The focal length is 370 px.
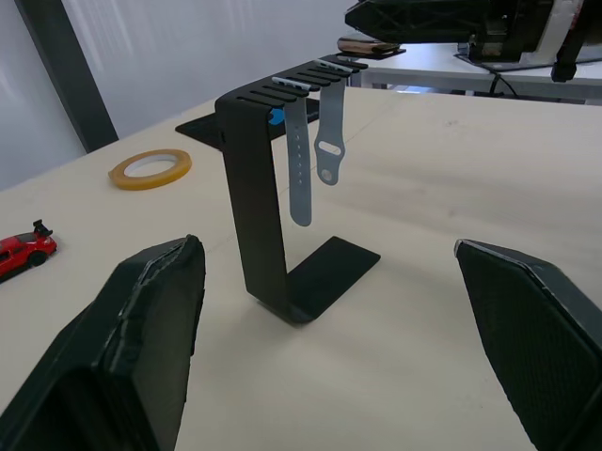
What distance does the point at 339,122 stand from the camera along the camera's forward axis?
25.3 cm

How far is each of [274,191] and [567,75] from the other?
18.2cm

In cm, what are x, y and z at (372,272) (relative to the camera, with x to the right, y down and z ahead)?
(6.4, 4.0, 31.5)

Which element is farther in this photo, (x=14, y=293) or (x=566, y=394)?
(x=14, y=293)

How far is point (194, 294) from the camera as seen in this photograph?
0.088 m

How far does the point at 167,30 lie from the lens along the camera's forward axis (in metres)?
0.859

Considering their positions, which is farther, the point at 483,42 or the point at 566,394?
the point at 483,42

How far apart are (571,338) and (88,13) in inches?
36.53

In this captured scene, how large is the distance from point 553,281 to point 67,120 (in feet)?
2.928

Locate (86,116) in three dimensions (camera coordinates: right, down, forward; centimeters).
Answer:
(-43.8, -22.8, 76.0)

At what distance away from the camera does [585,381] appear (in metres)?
0.058

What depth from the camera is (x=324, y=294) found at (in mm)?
296

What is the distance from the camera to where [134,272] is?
0.227 feet

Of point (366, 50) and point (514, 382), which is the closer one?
point (514, 382)

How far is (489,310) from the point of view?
0.085 m

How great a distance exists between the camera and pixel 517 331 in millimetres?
74

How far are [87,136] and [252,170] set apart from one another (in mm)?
717
